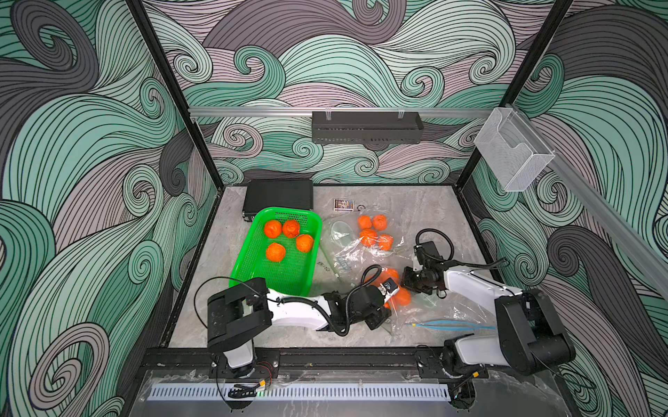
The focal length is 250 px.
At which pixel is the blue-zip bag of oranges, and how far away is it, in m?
(430, 317), 0.836 m
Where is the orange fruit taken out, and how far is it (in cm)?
(272, 228), 98.7 cm
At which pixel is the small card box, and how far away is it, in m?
(340, 205), 1.135 m
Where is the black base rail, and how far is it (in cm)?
(266, 361), 74.5 cm
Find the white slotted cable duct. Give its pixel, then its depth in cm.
(274, 392), 71.0 cm
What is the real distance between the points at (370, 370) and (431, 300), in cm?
30.0
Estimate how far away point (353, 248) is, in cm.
96.9
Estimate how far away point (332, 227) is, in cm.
102.6
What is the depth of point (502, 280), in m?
0.976
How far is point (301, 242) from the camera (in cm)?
95.1
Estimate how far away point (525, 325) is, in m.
0.434
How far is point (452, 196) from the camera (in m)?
1.197
